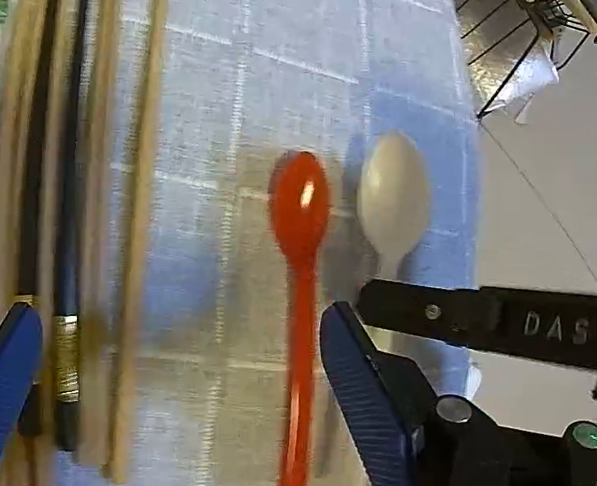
[request] What depth does the camera see pixel (218, 142) at in cm?
[reply] 21.0
[request] Tell me how far into the scene pixel (124, 165) sits, measured from the camera. Use cm.
[reply] 18.9
[request] From the camera, how far is pixel (526, 439) in cm?
[reply] 7.8
[request] Is the white spoon at pixel (392, 197) less than 10 centimeters from the camera?
[reply] Nope
[request] Which sits closer to the camera, pixel (142, 421) or pixel (431, 415), in this frame?
[reply] pixel (431, 415)
[request] Depth estimate for pixel (469, 315), please. Use cm.
[reply] 15.2
[request] Pixel (174, 458): more than 40 centimeters from the lens or not?
[reply] Nope
[request] Measure the straight-line distance from the white spoon at pixel (392, 197) to pixel (142, 421). Use cm.
[reply] 14.7
